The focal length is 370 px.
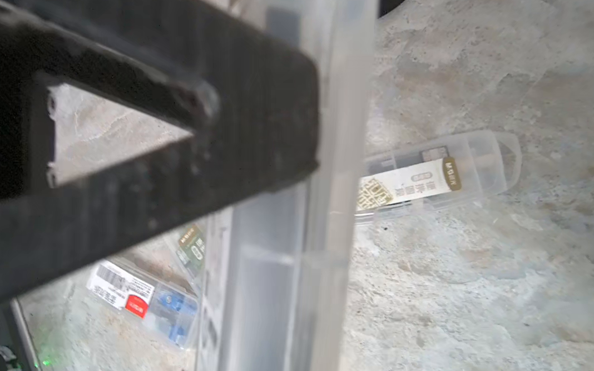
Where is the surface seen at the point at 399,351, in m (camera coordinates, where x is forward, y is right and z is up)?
(0.264, 0.066, -0.103)

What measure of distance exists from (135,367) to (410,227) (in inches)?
10.06

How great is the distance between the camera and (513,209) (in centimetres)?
26.8

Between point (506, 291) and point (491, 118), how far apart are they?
0.364 feet

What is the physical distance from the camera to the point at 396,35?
1.073 ft

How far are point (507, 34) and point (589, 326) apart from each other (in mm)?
188

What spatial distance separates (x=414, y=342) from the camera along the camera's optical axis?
264mm

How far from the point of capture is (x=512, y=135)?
0.902 feet

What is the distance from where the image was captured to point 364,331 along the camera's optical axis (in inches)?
10.77

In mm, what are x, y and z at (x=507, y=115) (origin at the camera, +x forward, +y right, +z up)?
(286, 144, 46)

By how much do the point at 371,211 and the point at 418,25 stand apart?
151 mm

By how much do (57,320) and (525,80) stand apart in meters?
0.455

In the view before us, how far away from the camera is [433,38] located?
1.041 feet

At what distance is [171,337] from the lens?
310mm

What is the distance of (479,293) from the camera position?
0.855 feet

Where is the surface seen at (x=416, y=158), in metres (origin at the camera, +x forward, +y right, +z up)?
(0.295, 0.086, 0.019)

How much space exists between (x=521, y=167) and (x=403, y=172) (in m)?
0.073

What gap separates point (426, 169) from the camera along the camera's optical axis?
0.942ft
